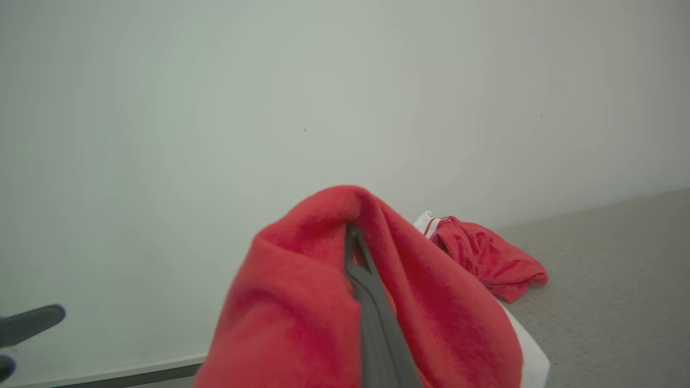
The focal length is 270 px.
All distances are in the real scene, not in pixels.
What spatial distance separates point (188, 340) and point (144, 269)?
229mm

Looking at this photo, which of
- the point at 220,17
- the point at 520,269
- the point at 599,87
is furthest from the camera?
the point at 599,87

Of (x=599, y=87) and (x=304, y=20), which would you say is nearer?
(x=304, y=20)

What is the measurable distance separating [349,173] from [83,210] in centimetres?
59.4

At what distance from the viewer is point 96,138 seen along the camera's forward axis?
0.523 meters

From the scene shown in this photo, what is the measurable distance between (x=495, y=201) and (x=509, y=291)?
411 mm

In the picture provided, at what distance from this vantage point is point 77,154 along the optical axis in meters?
0.528

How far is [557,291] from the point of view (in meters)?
0.312

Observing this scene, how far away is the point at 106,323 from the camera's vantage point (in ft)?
2.150

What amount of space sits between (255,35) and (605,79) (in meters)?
0.791

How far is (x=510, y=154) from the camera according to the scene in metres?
0.614

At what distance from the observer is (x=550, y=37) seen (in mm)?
537

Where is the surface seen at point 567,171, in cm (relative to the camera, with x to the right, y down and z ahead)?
(57.3, -11.5, 64.0)

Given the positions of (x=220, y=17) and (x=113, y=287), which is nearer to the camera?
(x=220, y=17)

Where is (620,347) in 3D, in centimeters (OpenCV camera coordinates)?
(26.5, 12.4, 23.0)

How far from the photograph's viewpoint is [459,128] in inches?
23.00

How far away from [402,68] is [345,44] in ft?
0.411

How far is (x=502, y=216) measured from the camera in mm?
668

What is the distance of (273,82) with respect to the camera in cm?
52.4

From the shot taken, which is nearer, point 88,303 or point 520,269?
point 520,269

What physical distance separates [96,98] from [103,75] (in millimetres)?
48

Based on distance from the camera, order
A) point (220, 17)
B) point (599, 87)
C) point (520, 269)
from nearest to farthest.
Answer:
point (520, 269) → point (220, 17) → point (599, 87)

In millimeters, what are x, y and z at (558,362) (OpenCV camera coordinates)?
(205, 138, 236)
